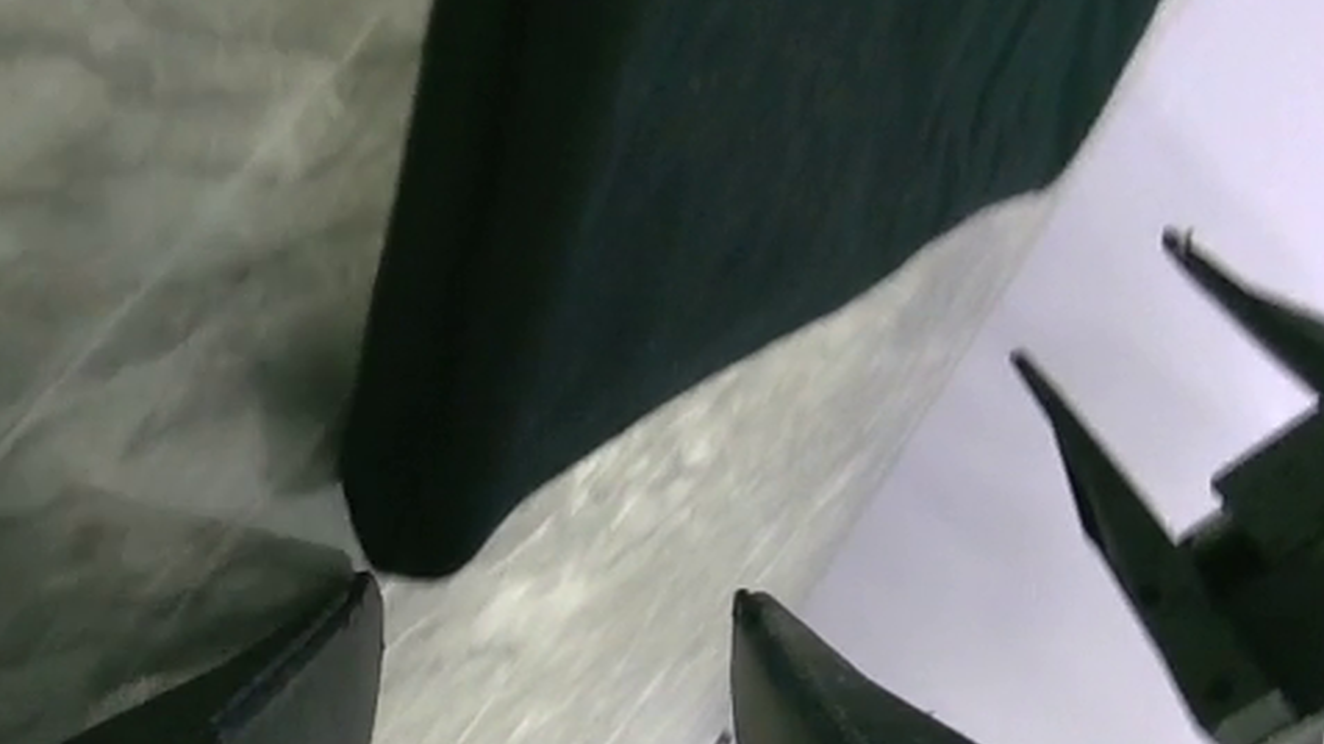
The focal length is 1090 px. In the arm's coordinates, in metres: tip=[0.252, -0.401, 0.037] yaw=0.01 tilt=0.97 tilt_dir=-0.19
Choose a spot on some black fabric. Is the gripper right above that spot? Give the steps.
Black fabric: at (750, 43)
Where the gripper would land: (427, 523)
Gap right in the image ≈ 0.055 m
Gap up in the image ≈ 0.052 m
Image right, in the arm's axes = (cos(yaw), sin(yaw)) = (cos(0.01), sin(0.01)) = (1.000, 0.010)
Image up, in the arm's axes = (-sin(yaw), cos(yaw)) = (-0.010, 1.000)
Move = gap right · image right + gap up · image up = 0.055 · (1.000, 0.010) + 0.052 · (-0.010, 1.000) = (0.054, 0.053) m
Target = tip + move = (0.252, -0.401) + (0.054, 0.053) = (0.306, -0.348) m
Length of the move = √(0.054² + 0.053²) = 0.076 m
Lined up (within 0.02 m)? 0.076 ≥ 0.02, so no
